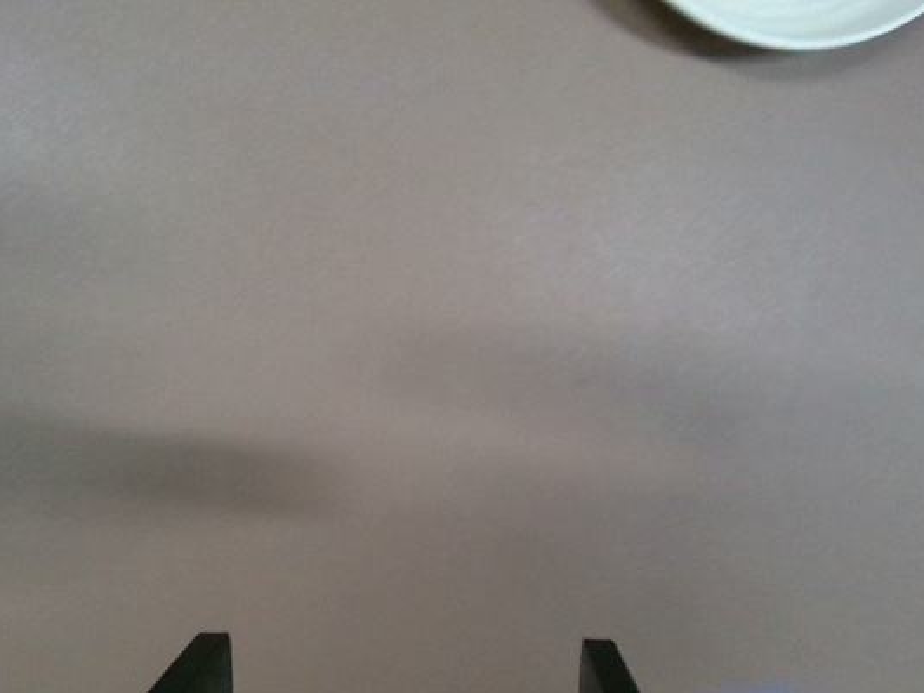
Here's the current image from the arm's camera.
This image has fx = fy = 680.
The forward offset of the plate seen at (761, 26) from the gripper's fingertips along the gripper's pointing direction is 10 centimetres.
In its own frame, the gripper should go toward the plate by 13 centimetres right and 20 centimetres up.
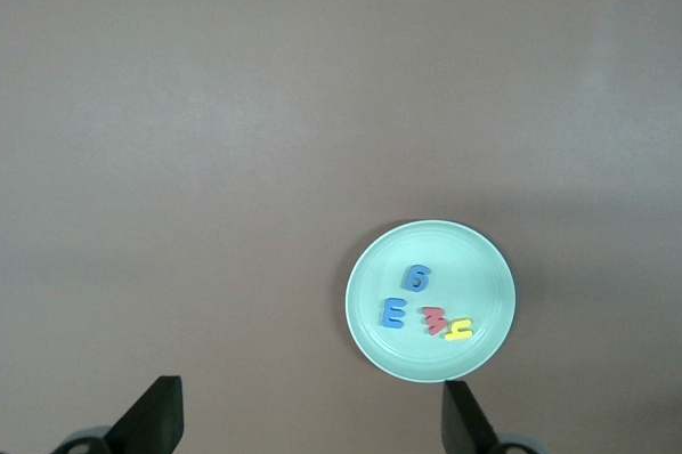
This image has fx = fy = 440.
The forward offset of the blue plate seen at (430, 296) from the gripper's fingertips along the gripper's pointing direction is 37 centimetres.
